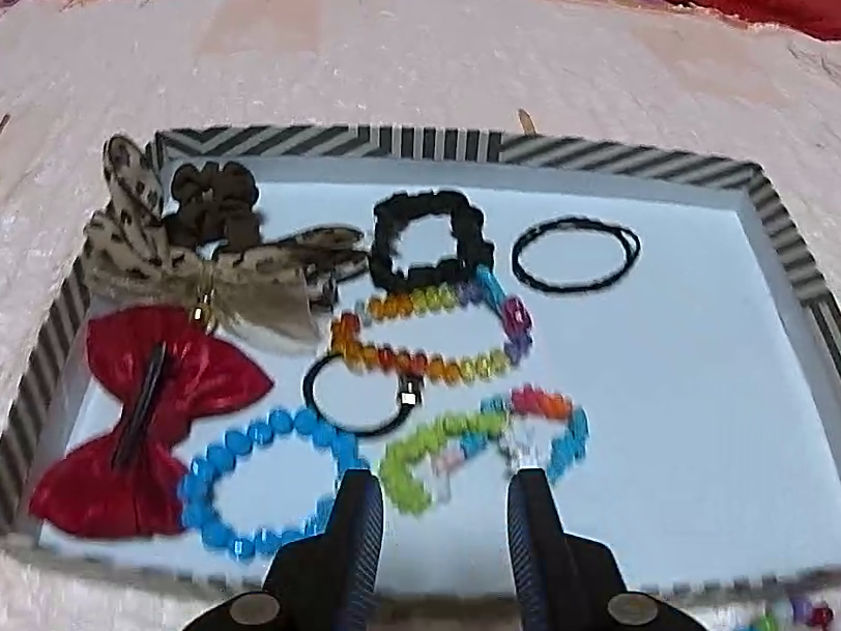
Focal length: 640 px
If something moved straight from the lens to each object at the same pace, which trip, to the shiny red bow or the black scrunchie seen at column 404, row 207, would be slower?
the black scrunchie
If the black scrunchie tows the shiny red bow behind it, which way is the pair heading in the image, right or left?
right
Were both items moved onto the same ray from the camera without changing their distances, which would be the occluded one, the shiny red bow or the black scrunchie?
the black scrunchie
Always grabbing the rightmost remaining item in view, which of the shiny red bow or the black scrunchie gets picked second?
the shiny red bow
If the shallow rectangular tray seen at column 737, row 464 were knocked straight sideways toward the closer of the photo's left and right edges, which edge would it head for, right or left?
right
